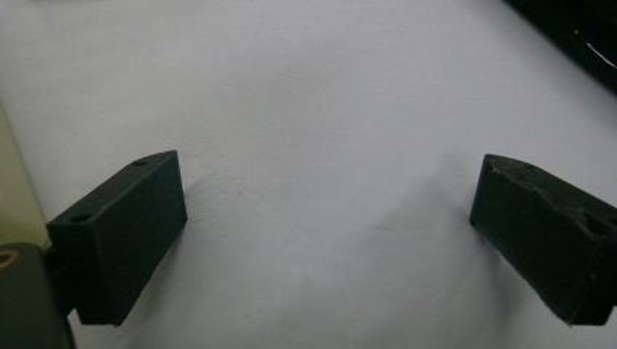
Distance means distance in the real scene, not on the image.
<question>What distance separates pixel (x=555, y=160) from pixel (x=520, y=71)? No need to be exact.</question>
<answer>They're about 0.04 metres apart.</answer>
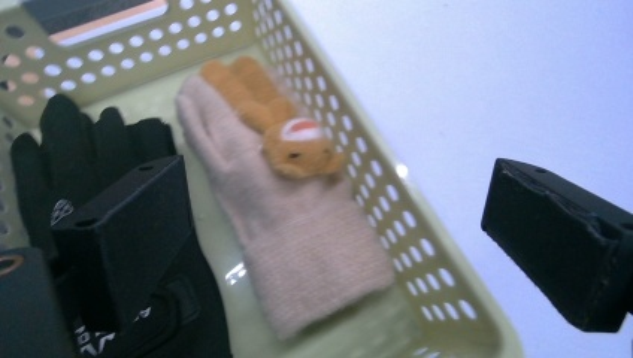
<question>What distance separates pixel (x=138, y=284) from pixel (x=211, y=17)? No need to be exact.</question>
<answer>They're about 0.23 metres apart.</answer>
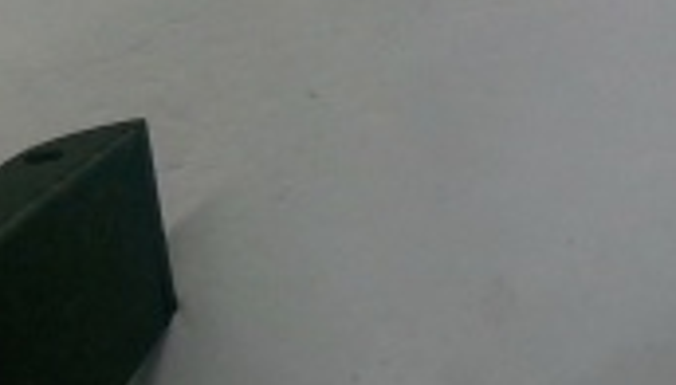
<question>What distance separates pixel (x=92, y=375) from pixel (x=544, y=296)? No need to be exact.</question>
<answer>They're about 0.05 metres apart.</answer>
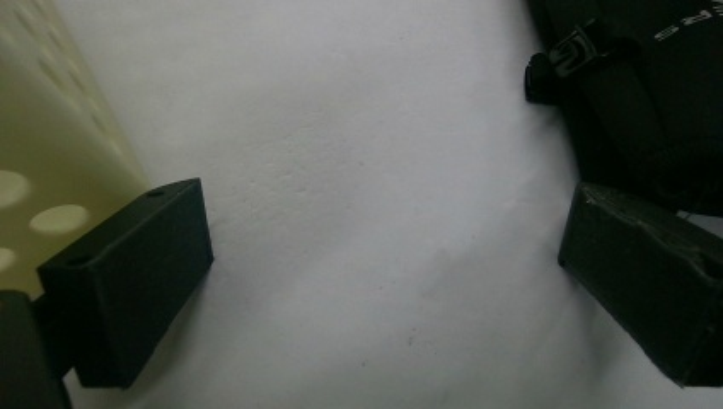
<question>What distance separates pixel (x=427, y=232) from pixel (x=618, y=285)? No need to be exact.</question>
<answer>They're about 0.04 metres apart.</answer>
